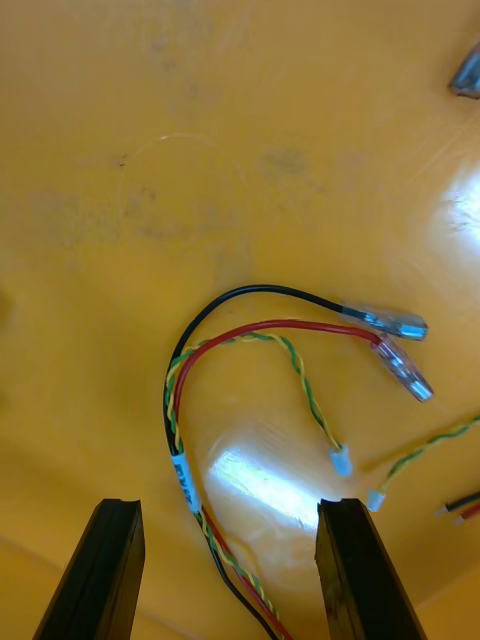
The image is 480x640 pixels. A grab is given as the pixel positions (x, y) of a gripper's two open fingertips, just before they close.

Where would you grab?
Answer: [[140, 474], [237, 477]]

